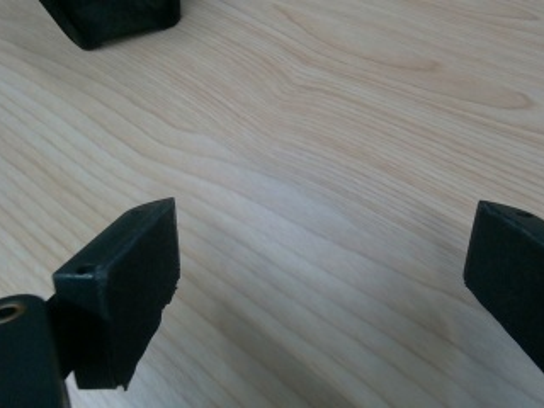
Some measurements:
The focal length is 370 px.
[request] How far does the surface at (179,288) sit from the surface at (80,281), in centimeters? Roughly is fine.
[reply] 6 cm
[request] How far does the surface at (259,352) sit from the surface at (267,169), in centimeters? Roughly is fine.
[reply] 7 cm
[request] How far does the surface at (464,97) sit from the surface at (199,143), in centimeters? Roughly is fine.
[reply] 12 cm
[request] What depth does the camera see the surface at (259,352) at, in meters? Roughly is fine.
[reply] 0.11 m
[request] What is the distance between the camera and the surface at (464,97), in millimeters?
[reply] 156 mm
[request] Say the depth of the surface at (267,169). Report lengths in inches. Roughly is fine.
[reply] 6 in
